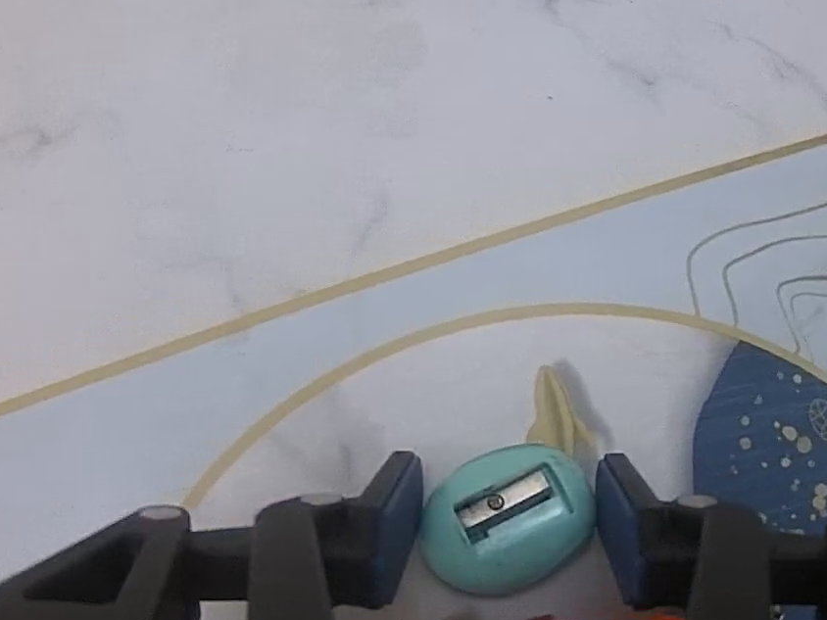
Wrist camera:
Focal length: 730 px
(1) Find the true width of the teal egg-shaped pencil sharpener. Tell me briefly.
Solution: Close to 4 cm.
